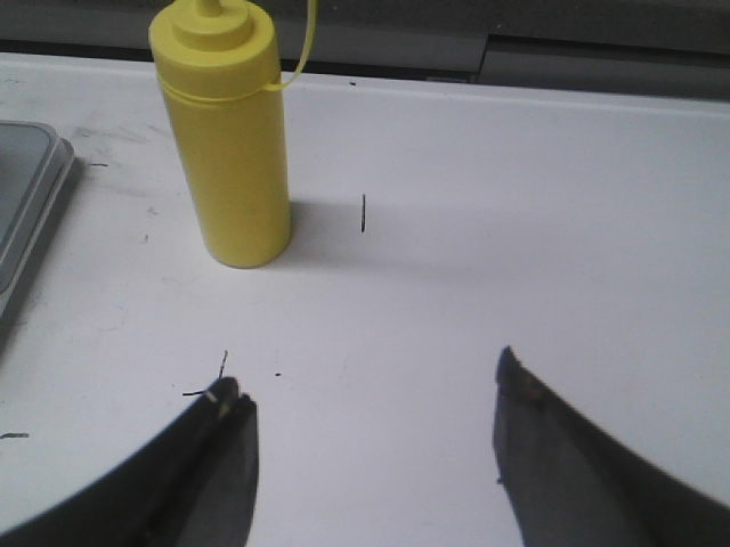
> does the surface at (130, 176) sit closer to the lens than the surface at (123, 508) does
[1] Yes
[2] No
2
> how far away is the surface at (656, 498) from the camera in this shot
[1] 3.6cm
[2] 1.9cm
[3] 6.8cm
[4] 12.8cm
3
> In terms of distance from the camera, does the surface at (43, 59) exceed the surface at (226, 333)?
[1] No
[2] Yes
2
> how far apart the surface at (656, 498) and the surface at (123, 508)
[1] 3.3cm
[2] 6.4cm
2
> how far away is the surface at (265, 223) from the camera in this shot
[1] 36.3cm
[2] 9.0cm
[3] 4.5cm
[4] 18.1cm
1
